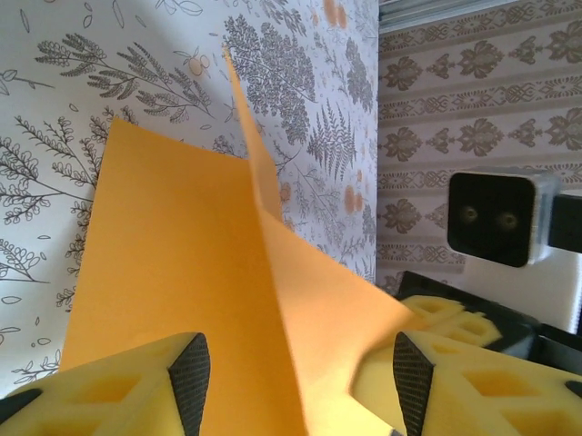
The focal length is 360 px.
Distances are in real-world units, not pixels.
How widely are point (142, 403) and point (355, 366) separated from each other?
0.275ft

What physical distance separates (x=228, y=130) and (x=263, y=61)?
0.268 feet

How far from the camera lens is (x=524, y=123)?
59.4cm

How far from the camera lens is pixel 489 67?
0.62m

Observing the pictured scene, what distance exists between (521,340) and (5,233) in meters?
0.20

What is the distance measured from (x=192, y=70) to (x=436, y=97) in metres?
0.57

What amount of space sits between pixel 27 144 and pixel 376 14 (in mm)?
614

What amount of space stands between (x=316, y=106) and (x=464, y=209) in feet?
0.85

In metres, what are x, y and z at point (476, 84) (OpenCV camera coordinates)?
(0.328, -0.241, 0.633)

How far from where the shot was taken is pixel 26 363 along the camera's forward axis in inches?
5.76

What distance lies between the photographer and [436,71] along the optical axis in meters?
0.67

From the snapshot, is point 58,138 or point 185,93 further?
point 185,93

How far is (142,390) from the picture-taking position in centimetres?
6.3

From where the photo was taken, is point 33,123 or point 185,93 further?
point 185,93

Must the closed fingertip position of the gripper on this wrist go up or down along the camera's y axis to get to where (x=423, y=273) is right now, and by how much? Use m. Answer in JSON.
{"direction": "down", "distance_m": 0.070}

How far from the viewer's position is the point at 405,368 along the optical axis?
0.09 meters

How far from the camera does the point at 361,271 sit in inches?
21.25

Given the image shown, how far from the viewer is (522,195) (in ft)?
0.49

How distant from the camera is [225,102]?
0.26 meters

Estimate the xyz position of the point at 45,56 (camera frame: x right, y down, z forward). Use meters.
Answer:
(-0.107, -0.070, 0.152)

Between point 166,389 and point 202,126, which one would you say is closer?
point 166,389

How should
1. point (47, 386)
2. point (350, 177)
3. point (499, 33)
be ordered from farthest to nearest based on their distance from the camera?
point (499, 33) → point (350, 177) → point (47, 386)

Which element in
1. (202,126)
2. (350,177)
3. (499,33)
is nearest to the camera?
(202,126)

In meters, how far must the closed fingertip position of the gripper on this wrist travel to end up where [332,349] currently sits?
0.04

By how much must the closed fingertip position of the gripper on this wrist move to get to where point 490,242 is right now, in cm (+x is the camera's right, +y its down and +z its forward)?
(8.9, -2.3, 6.9)

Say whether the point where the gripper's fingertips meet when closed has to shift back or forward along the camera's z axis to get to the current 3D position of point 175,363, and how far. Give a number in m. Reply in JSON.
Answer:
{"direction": "back", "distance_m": 0.022}

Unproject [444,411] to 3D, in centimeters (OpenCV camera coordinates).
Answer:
(2.7, 3.5, 6.4)
